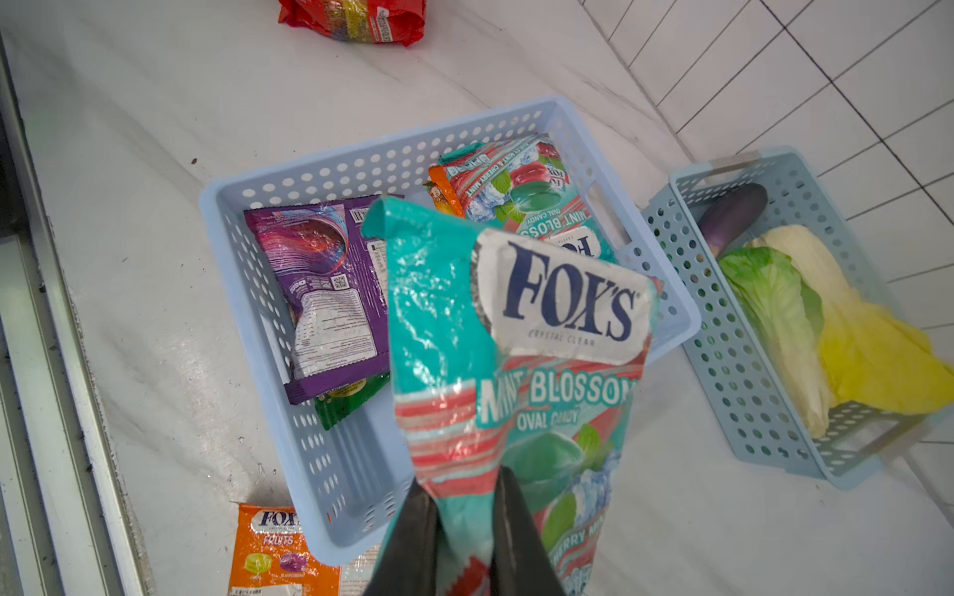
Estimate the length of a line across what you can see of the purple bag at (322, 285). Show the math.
Physical size ~ 14.9 cm
Edge pixels: (311, 204), (336, 388)
Apparent size = sqrt((336 - 311)**2 + (388 - 204)**2) = 186 px
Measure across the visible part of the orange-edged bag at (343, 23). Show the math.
Physical size ~ 16.8 cm
Edge pixels: (285, 23), (424, 23)
Apparent size = 424 - 285 = 139 px
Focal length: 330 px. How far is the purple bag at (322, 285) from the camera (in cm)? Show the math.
Distance = focal length * physical size / apparent size = 330 * 14.9 / 186 = 26.4 cm
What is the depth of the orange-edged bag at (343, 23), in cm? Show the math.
Distance = focal length * physical size / apparent size = 330 * 16.8 / 139 = 39.9 cm
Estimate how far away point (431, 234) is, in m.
0.069
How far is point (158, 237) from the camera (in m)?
0.302
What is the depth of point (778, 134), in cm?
42.2
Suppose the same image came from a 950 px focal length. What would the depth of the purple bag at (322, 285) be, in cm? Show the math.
Distance = focal length * physical size / apparent size = 950 * 14.9 / 186 = 76.1 cm
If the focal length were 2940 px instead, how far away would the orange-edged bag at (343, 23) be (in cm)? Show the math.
Distance = focal length * physical size / apparent size = 2940 * 16.8 / 139 = 355.3 cm
